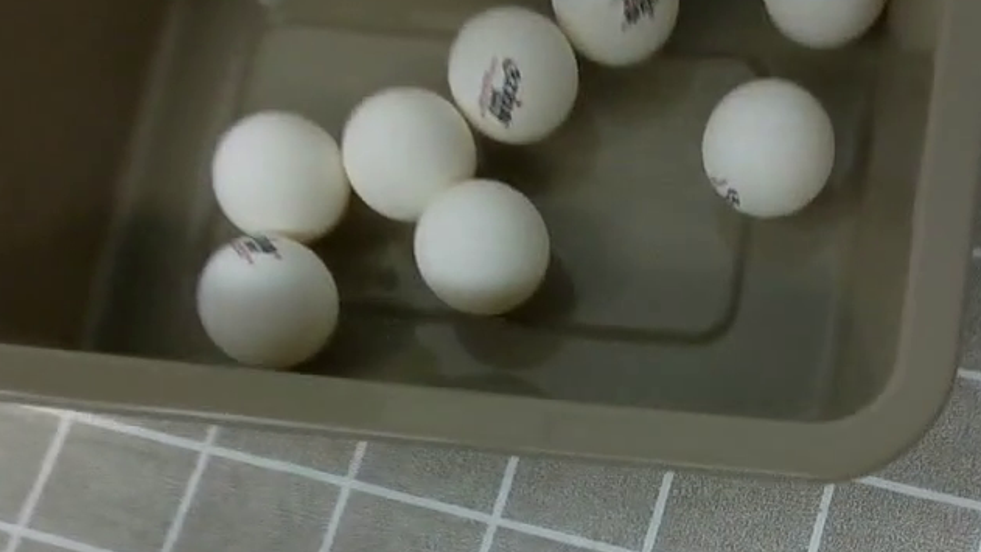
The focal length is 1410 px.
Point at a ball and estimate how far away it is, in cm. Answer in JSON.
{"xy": [478, 237], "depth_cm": 41.6}
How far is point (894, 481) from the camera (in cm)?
42.0
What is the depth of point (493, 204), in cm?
41.9
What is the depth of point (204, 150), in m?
0.475
